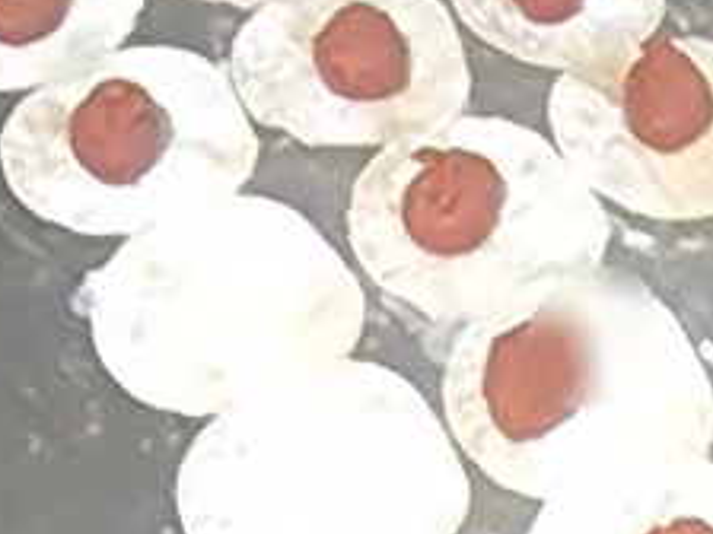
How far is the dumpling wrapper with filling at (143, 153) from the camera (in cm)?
65.7
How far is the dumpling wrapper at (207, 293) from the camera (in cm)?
62.4
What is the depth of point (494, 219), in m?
0.637
